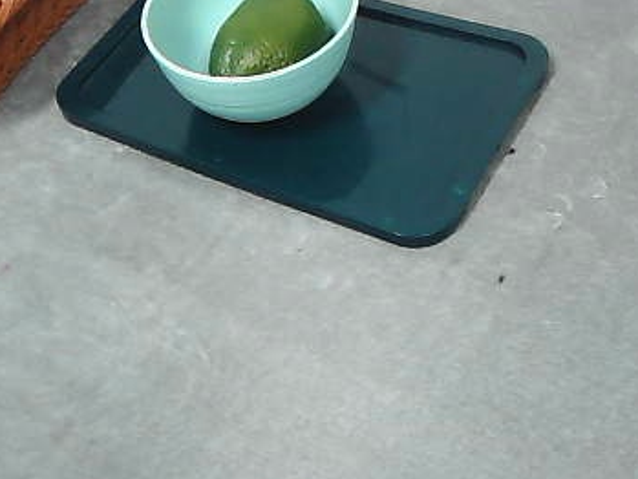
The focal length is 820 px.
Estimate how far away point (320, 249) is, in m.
0.433
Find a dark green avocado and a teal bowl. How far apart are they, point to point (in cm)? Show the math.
Dark green avocado: pixel (267, 31), depth ≈ 44.6 cm
Teal bowl: pixel (251, 85), depth ≈ 42.6 cm
Difference in the image plane ≈ 3.5 cm
Depth difference = 44.6 − 42.6 = 2.0 cm
Distance = √(difference in the image plane² + depth difference²) = √(3.5² + 2.0²) = 4.0 cm
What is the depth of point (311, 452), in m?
0.371
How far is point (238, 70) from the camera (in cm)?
44.3
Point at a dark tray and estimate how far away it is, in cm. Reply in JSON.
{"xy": [437, 121], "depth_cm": 46.4}
